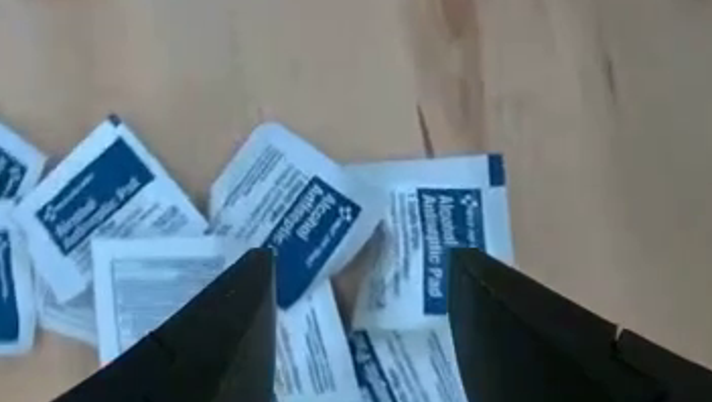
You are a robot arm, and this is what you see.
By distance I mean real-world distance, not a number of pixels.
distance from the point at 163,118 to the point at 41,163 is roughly 4.2 cm
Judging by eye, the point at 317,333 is 19.0 cm from the camera.
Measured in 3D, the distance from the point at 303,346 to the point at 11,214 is 10.3 cm.
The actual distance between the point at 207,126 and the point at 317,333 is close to 7.4 cm.
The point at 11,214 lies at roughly 20.4 cm from the camera.
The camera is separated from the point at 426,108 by 20.1 cm.
